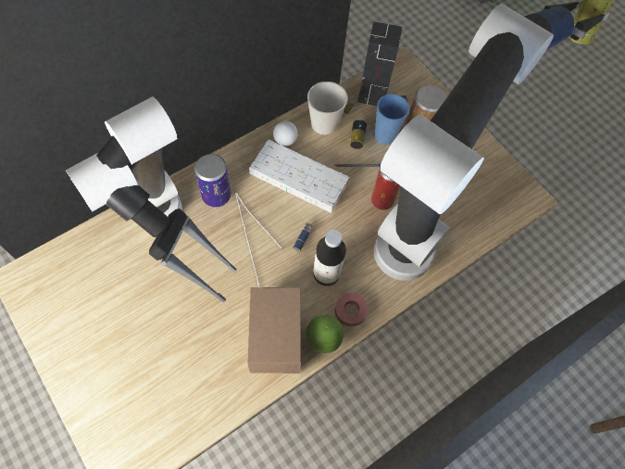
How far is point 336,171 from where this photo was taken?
130.2 centimetres

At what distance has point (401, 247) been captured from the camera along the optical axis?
1129 millimetres

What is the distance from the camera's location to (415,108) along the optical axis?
1312mm

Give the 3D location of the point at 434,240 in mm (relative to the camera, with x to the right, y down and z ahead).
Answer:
(232, 12, 1093)

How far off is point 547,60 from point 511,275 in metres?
0.965

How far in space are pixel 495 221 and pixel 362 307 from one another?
37.8 cm

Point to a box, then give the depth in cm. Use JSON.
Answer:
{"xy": [274, 330], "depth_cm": 107.1}

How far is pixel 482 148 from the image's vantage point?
1380 mm

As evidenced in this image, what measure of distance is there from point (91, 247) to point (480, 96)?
842mm

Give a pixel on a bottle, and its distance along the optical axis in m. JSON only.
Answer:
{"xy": [329, 259], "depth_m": 1.091}

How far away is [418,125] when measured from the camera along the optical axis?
78.6 cm

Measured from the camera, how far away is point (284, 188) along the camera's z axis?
129.6 centimetres

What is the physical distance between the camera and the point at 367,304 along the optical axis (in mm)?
1178

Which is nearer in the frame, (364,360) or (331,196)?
(331,196)

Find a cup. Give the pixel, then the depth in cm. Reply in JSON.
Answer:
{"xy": [391, 110], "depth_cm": 134.1}

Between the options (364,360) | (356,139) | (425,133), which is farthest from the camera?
(364,360)

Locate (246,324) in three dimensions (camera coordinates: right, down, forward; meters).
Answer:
(-0.134, 0.184, 1.167)

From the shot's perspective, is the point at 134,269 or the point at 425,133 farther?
the point at 134,269

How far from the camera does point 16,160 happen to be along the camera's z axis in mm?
1332

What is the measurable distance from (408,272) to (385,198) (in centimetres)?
16.8
